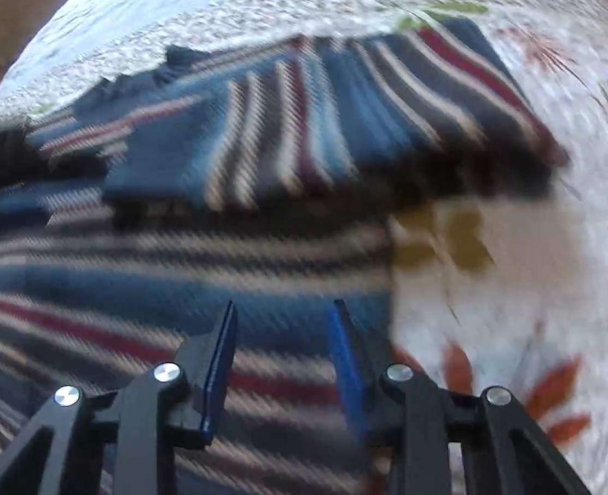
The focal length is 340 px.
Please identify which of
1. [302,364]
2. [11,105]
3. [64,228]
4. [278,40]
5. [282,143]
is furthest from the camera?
[11,105]

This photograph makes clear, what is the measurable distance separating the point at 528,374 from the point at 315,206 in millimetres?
144

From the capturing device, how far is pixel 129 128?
27.4 cm

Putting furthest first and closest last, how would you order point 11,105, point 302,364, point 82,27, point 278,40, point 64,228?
point 82,27 > point 11,105 > point 278,40 > point 64,228 > point 302,364

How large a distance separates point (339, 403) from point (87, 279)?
0.606 feet

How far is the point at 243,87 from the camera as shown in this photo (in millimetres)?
239

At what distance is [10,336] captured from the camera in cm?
19.4

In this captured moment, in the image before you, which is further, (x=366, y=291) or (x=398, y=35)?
(x=398, y=35)

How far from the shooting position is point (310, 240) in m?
0.175

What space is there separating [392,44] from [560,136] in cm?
14.6

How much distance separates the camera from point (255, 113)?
21.2 centimetres

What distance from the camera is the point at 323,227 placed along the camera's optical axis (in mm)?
177

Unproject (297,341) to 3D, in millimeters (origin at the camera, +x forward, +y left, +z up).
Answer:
(157, 3, -45)

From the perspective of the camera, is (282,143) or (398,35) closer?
(282,143)

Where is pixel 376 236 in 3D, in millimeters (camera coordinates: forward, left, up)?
(174, -38, 6)

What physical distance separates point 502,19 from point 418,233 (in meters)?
0.272

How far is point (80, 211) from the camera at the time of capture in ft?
0.768

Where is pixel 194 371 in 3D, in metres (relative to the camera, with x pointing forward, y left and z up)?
(0.083, 0.029, -0.034)

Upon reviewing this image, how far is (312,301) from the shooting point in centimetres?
16.4

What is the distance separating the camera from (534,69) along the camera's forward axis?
204mm

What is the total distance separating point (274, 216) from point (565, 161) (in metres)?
0.194

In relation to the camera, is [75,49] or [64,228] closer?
[64,228]

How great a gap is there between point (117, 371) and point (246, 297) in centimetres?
9.4
